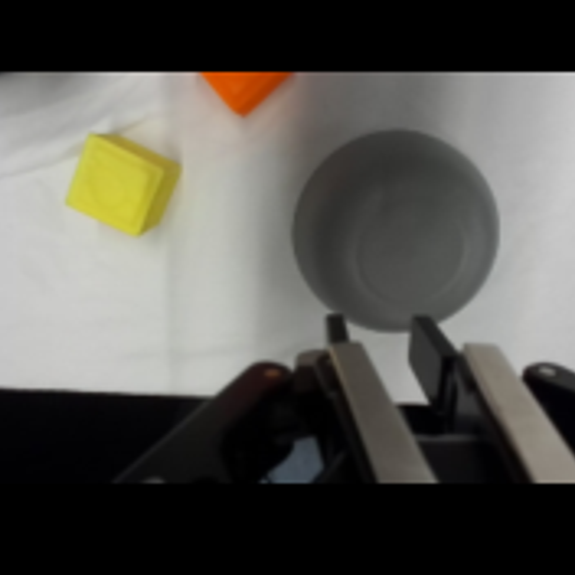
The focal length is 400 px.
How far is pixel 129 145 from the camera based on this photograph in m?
0.30

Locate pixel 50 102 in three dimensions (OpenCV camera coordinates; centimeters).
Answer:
(-18.3, -14.4, 31.2)

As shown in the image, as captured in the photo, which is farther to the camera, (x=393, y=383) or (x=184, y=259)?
(x=393, y=383)

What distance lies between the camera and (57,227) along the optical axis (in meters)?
0.34

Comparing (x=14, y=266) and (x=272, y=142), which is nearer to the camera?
(x=272, y=142)

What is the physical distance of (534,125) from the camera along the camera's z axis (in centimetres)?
31.6

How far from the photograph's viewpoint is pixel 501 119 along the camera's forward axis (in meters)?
0.31

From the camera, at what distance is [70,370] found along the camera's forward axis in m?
0.39

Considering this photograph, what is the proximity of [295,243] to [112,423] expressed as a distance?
0.860ft

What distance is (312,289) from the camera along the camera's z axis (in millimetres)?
334

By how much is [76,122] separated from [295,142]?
0.568ft

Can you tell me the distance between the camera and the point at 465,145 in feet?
1.05

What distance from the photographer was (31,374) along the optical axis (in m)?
0.39

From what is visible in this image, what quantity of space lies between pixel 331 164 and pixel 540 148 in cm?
17.7

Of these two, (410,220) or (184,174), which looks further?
(184,174)

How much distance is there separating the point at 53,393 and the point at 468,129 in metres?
0.45

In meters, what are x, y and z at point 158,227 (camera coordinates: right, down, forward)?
(-0.110, -0.052, 0.343)

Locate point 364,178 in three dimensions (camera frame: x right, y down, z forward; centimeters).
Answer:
(5.7, -8.2, 29.1)

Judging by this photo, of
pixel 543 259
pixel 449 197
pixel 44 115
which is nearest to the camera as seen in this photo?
pixel 449 197

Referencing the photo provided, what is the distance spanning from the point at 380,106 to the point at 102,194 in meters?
0.22

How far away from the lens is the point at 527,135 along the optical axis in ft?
1.04

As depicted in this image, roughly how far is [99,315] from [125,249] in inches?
2.72

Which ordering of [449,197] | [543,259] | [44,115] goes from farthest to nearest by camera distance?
1. [543,259]
2. [44,115]
3. [449,197]
